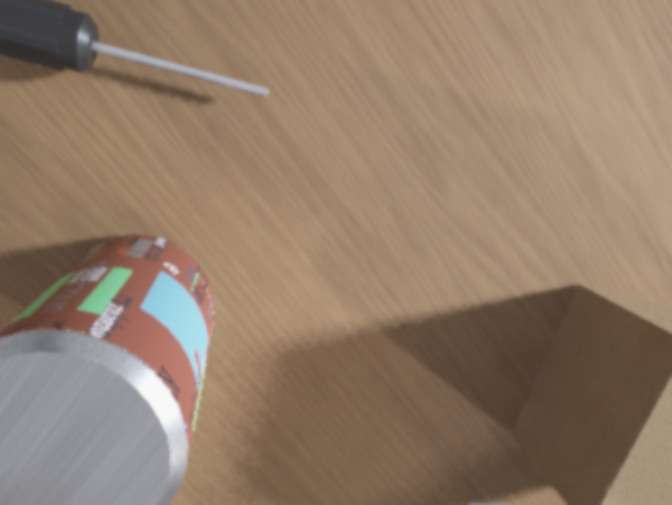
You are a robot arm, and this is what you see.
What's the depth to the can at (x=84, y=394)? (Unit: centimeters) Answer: 12.9cm
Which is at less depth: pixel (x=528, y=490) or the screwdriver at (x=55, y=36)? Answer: the screwdriver at (x=55, y=36)
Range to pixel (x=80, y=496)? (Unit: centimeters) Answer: 13.5cm
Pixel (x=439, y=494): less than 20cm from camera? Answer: no
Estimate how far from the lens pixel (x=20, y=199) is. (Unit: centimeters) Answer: 23.1cm
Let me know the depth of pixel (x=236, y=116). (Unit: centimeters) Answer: 23.7cm
